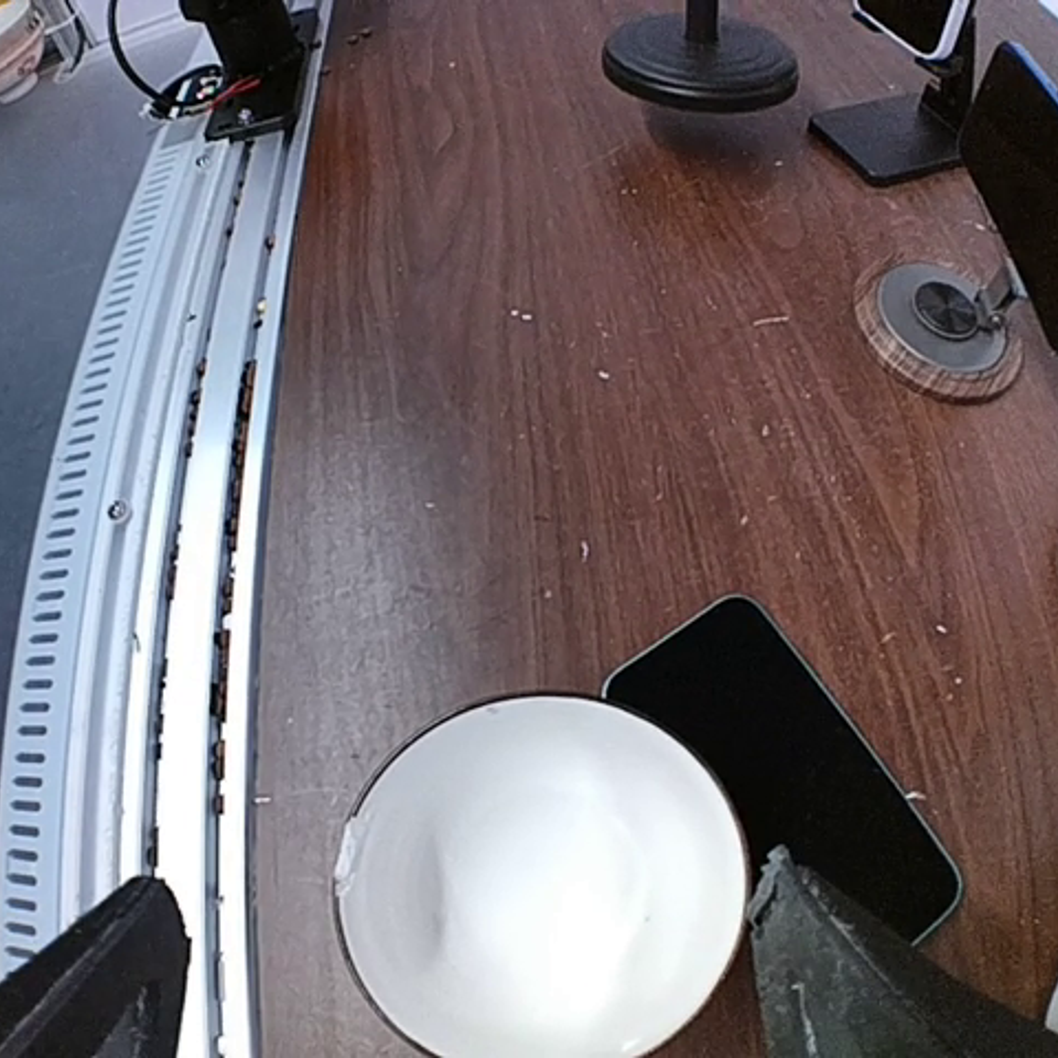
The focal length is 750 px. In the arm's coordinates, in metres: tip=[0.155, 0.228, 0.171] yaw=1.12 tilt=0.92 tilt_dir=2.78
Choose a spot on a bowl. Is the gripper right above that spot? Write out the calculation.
Bowl: at (536, 882)
Where the gripper would land: (521, 909)
Gap right in the picture ≈ 0.004 m
Gap up in the picture ≈ 0.008 m
Picture right, in the arm's axes = (cos(yaw), sin(yaw)) = (cos(1.12), sin(1.12)) = (0.436, 0.900)
Picture up, in the arm's axes = (-sin(yaw), cos(yaw)) = (-0.900, 0.436)
Move = gap right * picture right + gap up * picture up = 0.004 * (0.436, 0.900) + 0.008 * (-0.900, 0.436) = (-0.005, 0.007) m
Target = tip + move = (0.155, 0.228) + (-0.005, 0.007) = (0.150, 0.235) m
Length of the move = sqrt((-0.005)^2 + 0.007^2) = 0.009 m
Lined up (within 0.02 m)? 0.009 < 0.02, so yes
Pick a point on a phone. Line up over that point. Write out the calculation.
Phone: at (792, 761)
Where the gripper would land: (521, 909)
Gap right in the picture ≈ 0.094 m
Gap up in the picture ≈ 0.041 m
Picture right, in the arm's axes = (cos(yaw), sin(yaw)) = (cos(1.12), sin(1.12)) = (0.436, 0.900)
Picture up, in the arm's axes = (-sin(yaw), cos(yaw)) = (-0.900, 0.436)
Move = gap right * picture right + gap up * picture up = 0.094 * (0.436, 0.900) + 0.041 * (-0.900, 0.436) = (0.004, 0.102) m
Target = tip + move = (0.155, 0.228) + (0.004, 0.102) = (0.159, 0.330) m
Length of the move = sqrt(0.004^2 + 0.102^2) = 0.102 m
Lined up before the move (within 0.02 m)? 0.102 >= 0.02, so no
